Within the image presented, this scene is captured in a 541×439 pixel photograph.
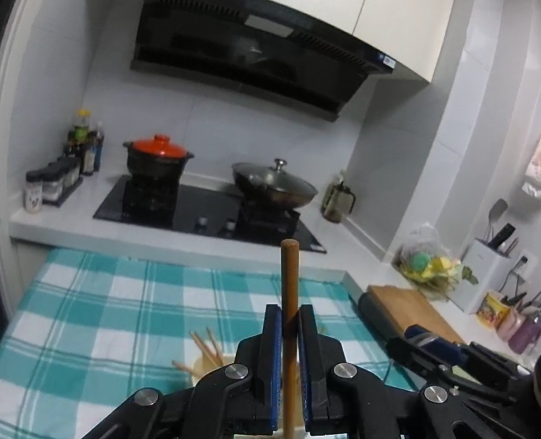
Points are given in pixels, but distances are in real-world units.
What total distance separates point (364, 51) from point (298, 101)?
1.187 ft

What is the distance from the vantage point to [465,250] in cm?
91.6

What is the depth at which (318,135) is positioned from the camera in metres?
1.304

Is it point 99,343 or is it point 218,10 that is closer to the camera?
point 99,343

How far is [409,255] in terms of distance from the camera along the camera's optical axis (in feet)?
3.192

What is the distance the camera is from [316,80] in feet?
3.407

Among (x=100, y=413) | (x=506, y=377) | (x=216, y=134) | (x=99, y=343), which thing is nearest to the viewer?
(x=506, y=377)

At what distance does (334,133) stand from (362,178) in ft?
0.819

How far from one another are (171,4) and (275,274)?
3.037 feet

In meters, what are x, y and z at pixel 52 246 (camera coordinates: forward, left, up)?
(0.621, 0.584, -0.060)

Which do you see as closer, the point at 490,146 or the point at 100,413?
the point at 100,413

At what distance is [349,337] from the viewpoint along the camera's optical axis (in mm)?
670

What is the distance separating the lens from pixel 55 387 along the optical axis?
31.1 cm

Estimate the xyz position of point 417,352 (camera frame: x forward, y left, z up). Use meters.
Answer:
(0.187, -0.113, -0.101)

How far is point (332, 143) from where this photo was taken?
1.335 metres

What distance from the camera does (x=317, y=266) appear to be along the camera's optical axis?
86.3 cm

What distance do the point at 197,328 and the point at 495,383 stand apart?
1.755 feet

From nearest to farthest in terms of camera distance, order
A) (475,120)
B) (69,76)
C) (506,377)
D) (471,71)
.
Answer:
(506,377), (69,76), (471,71), (475,120)

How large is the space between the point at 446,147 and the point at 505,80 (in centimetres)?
40.1

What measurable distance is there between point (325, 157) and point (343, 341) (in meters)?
0.924

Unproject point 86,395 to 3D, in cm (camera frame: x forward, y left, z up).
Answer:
(32.8, 29.3, -26.6)

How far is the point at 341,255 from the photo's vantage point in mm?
1001
